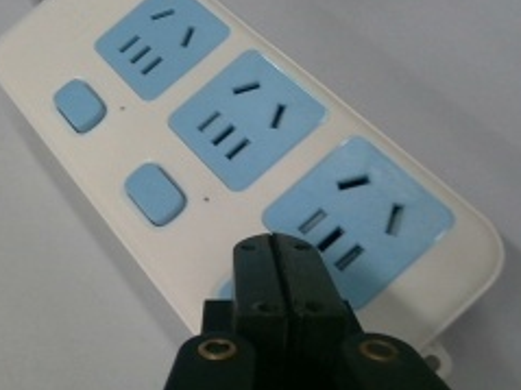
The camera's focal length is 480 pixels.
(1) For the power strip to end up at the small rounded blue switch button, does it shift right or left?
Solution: left
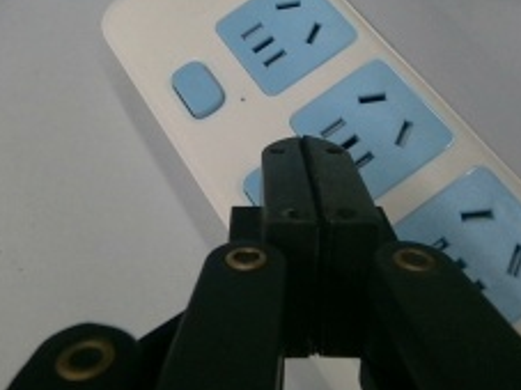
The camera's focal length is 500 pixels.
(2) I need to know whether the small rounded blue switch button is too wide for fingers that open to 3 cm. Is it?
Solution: no
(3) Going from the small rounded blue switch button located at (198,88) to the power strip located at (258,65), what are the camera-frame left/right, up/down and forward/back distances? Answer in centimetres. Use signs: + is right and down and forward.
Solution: [+1.8, -0.7, +0.0]
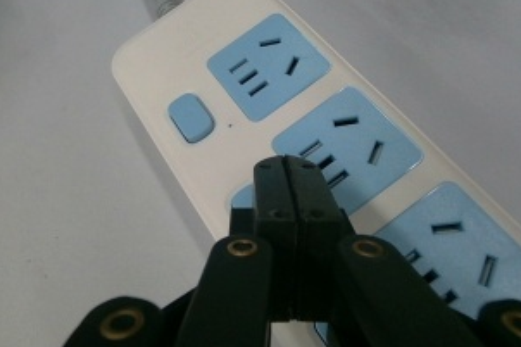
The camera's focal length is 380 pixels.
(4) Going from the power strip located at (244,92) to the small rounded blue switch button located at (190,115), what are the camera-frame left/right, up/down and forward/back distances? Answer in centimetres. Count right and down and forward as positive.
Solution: [-1.9, +0.8, +0.0]
